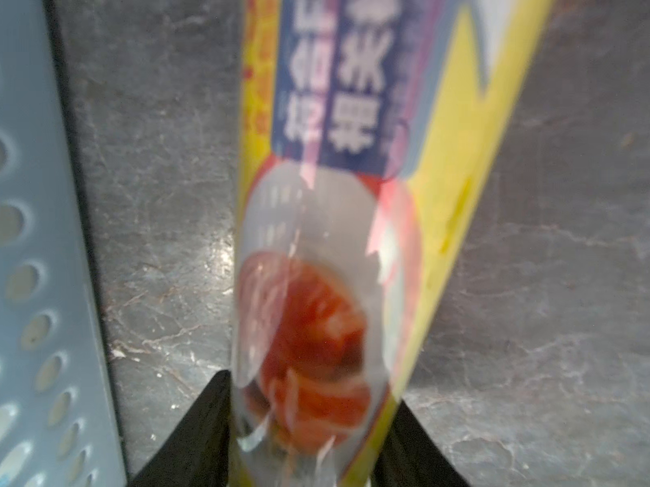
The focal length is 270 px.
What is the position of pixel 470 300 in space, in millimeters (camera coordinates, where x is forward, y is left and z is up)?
(86, -42, -16)

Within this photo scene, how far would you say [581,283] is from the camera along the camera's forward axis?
0.273 ft

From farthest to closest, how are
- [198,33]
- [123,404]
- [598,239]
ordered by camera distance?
[123,404] > [598,239] > [198,33]

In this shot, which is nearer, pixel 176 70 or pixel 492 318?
pixel 176 70

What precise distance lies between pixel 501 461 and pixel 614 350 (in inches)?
2.20

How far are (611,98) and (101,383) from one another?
16.9cm

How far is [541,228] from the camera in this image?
0.253ft

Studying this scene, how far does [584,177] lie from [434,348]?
0.058 metres

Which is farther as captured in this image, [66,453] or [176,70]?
[66,453]

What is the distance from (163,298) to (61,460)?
6.3cm

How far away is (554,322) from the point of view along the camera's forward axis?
8.9 centimetres

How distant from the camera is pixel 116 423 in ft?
0.372

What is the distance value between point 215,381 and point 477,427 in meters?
0.095

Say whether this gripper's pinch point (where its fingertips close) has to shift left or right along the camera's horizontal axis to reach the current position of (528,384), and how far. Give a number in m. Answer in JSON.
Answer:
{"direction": "right", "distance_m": 0.076}

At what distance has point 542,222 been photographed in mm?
76

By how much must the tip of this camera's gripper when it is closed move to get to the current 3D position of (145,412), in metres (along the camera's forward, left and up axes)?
(0.014, 0.067, -0.019)

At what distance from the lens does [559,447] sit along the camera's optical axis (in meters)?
0.110

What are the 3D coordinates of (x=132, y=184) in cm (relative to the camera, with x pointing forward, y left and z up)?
(7.1, 5.5, 1.5)

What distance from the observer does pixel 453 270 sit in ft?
0.270

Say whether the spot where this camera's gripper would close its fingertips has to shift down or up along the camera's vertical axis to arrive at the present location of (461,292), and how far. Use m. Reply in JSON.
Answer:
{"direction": "up", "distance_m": 0.035}

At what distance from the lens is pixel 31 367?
6.9 centimetres

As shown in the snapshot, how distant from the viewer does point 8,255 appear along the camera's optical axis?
0.057 m

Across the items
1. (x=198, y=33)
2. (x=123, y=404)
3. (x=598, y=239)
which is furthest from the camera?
(x=123, y=404)

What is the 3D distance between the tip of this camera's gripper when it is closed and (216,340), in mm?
33

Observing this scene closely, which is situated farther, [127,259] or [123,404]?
[123,404]

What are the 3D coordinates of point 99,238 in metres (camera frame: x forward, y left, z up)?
(0.078, 0.070, 0.001)

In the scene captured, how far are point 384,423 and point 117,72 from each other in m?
0.102
